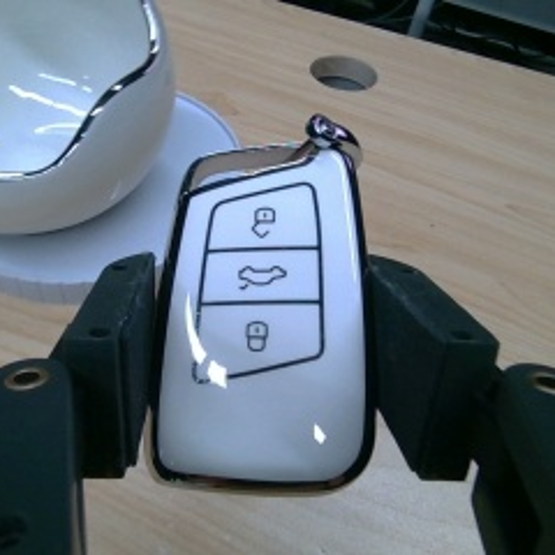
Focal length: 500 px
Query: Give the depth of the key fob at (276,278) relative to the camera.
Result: That's 0.10 metres.
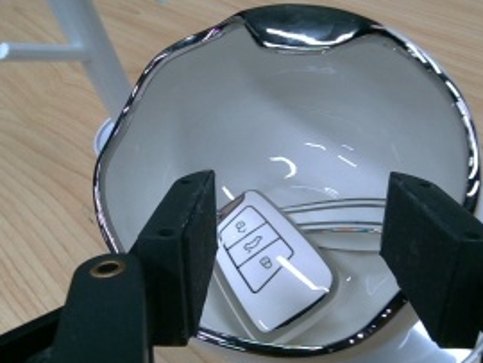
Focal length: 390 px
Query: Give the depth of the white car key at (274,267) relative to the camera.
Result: That's 0.15 metres.
